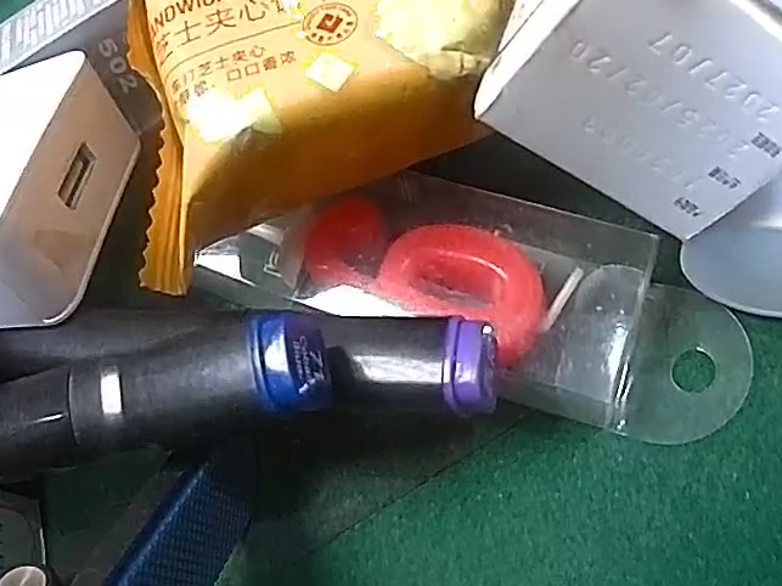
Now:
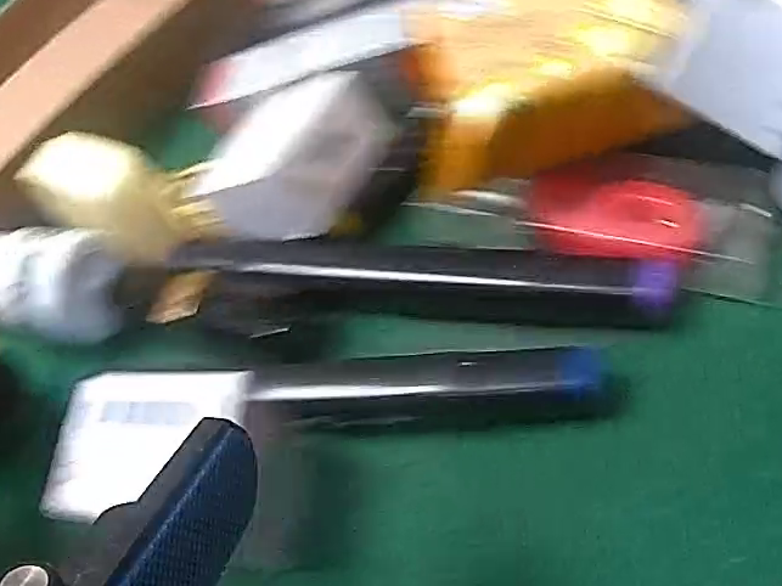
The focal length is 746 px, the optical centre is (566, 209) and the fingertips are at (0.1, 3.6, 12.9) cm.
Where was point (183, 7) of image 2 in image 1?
out of view
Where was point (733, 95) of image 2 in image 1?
[608, 134]
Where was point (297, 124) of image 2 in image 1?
out of view
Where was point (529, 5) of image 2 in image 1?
out of view
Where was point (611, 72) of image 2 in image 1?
[415, 76]
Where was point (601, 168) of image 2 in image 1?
[404, 204]
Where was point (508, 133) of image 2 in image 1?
[255, 173]
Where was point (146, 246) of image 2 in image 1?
out of view
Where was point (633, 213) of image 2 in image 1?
[447, 277]
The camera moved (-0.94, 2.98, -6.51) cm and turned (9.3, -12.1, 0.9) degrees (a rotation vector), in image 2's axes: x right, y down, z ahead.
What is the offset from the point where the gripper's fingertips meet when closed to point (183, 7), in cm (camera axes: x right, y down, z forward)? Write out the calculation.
Same point in image 1: out of view, so can't triangulate
Depth ≈ 26.6 cm
Right of the camera ≈ -15.6 cm
Down from the camera ≈ -8.2 cm
From the fingertips = (right, down, depth) − fingertips = (-15.6, -8.2, 26.6) − (0.1, 3.6, 12.9) = (-15.7, -11.8, 13.7) cm
Between the fingers? no
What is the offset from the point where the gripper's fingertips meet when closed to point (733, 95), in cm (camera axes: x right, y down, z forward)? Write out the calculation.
Same point in image 1: (608, 134)
Lens distortion: small
Without the rotation = (608, 134) rotated by (-9.3, 12.1, -0.9) degrees = (770, 253)
Disparity in y = 253 − 95 = 158 px
Pixels from centre = 253 − 209 = 44 px
Depth = (focal length × move down − pixels from centre × move ahead) ÷ disparity = (746 × 2.98 − 44 × (-6.51)) ÷ 158 = (2223.08 − (-286.44)) ÷ 158 = 2509.52 ÷ 158 = 15.9 cm
Right of the camera ≈ 3.7 cm
Down from the camera ≈ -2.5 cm
From the fingertips = (right, down, depth) − fingertips = (3.7, -2.5, 15.9) − (0.1, 3.6, 12.9) = (3.6, -6.1, 3.0) cm
Between the fingers? no
